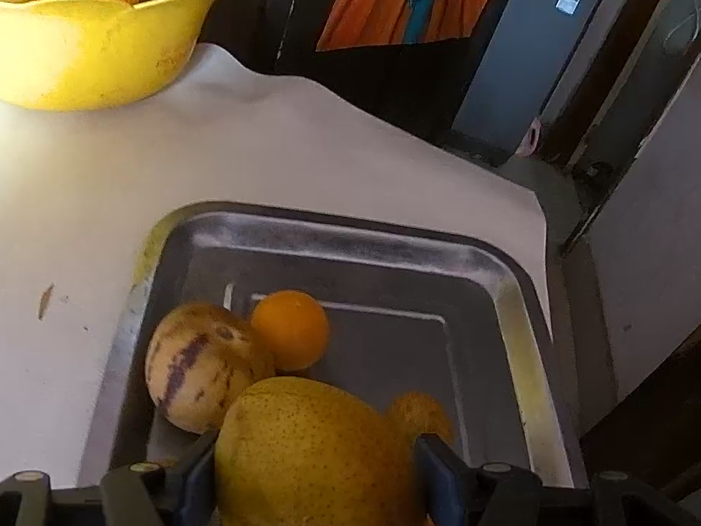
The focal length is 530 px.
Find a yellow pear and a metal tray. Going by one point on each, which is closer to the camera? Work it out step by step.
Yellow pear: at (320, 482), depth ~ 10.5 cm
Metal tray: at (352, 242), depth ~ 27.6 cm
Compare the depths: 10.5 < 27.6
Answer: yellow pear
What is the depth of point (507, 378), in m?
0.246
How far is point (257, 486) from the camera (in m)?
0.110
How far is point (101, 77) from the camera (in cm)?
28.2
